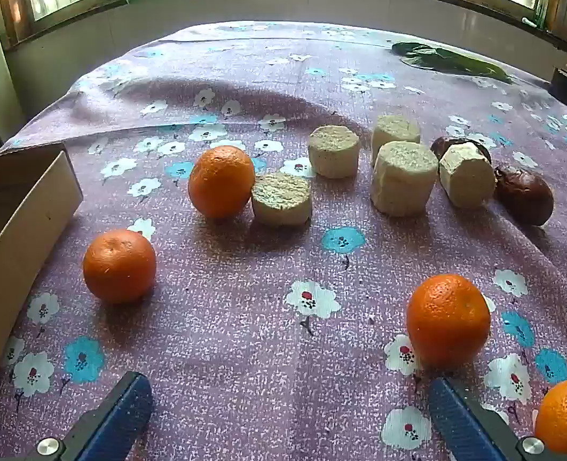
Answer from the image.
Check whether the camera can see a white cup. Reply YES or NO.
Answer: NO
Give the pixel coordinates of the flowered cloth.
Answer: (271, 79)
